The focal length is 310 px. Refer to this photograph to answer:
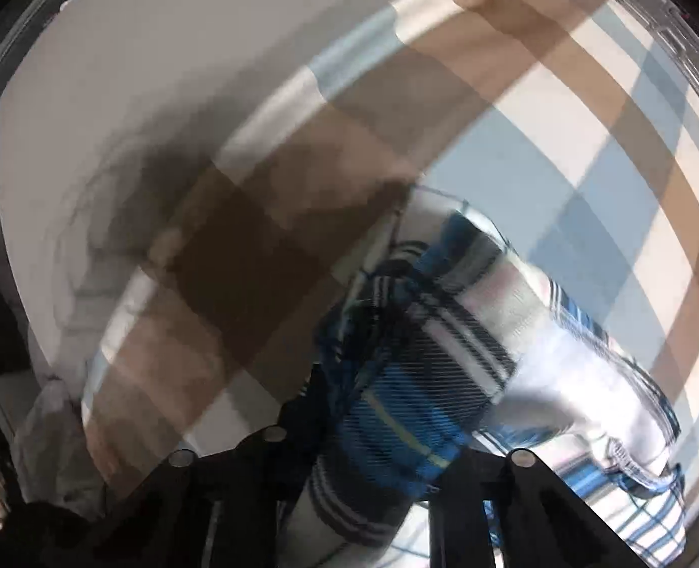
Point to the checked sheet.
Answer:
(568, 119)

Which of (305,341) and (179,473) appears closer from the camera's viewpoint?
(179,473)

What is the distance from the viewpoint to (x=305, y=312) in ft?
0.407

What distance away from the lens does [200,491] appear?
5.9 centimetres

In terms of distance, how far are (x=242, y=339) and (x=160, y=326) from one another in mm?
47

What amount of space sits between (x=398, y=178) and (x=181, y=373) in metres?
0.134

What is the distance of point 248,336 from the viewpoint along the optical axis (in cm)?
12.6

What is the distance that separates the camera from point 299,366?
0.124m

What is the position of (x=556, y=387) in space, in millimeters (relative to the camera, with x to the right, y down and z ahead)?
(83, 42, 99)

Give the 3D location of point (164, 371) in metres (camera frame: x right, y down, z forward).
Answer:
(-0.094, 0.044, 0.131)

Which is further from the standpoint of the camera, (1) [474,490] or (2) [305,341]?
(2) [305,341]

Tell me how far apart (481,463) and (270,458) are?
59mm

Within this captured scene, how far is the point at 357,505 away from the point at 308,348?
72mm

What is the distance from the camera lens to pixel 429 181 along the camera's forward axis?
0.385 feet

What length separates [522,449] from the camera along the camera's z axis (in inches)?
2.74

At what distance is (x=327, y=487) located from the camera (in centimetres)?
6.4

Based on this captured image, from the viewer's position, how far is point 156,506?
4.8 centimetres

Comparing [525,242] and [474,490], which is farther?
[525,242]
